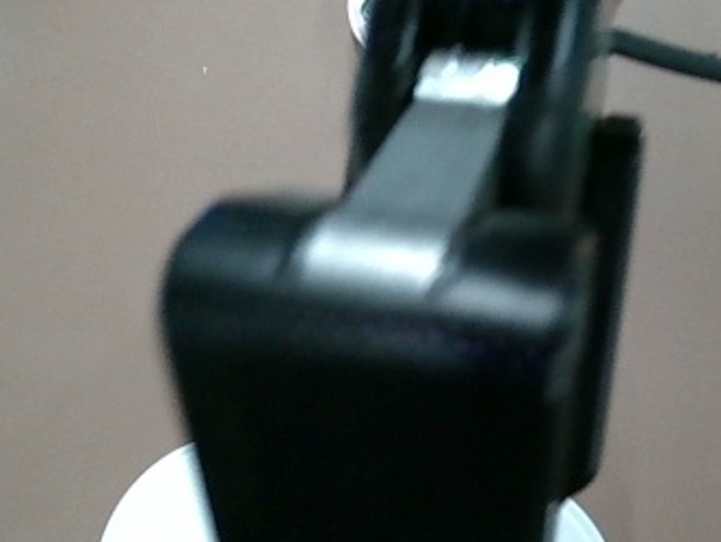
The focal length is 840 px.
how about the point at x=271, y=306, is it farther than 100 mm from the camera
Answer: no
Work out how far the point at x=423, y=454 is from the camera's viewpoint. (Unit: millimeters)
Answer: Somewhere near 80 mm.
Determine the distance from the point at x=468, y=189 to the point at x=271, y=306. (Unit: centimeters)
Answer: Best guess: 2.3 cm.
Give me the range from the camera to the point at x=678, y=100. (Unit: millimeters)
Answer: It's 650 mm away.
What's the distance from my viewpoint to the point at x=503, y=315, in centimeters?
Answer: Depth: 7.2 cm.
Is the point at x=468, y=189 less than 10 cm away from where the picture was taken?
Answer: yes
